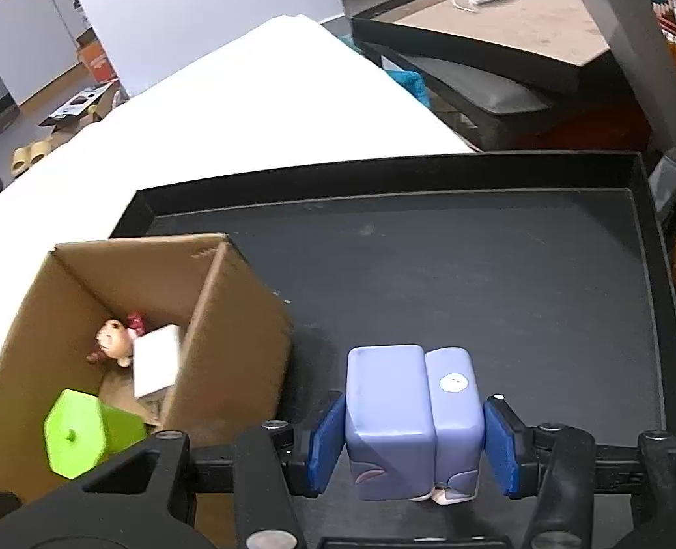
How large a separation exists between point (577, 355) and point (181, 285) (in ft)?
0.781

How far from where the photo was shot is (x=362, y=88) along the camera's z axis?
1.594 ft

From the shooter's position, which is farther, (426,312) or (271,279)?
(271,279)

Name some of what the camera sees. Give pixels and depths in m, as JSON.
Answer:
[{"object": "dark side table", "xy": [505, 25], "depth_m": 0.554}, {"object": "metal frame leg", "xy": [615, 14], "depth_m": 0.283}, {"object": "tray", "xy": [466, 260], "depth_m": 0.311}, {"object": "lavender cube toy", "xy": [411, 417], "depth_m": 0.122}, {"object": "box", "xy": [232, 333], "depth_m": 0.236}]

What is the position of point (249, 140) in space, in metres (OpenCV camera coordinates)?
(-0.096, -0.139, 0.491)

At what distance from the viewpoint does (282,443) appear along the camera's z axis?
0.100 meters

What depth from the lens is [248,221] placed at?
398 mm

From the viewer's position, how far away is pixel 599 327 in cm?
25.5

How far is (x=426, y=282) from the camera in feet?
1.020

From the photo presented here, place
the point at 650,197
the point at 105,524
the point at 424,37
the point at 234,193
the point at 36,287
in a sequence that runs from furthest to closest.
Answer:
the point at 424,37
the point at 234,193
the point at 36,287
the point at 650,197
the point at 105,524

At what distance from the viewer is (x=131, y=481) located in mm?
82

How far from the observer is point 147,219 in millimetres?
441

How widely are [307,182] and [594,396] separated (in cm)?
25.7

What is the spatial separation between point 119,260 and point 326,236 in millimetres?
152

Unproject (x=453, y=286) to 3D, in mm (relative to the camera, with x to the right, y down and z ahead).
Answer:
(73, 7, 303)

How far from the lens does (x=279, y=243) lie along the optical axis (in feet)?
1.219

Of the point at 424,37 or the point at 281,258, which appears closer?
the point at 281,258

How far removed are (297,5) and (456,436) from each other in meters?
1.770
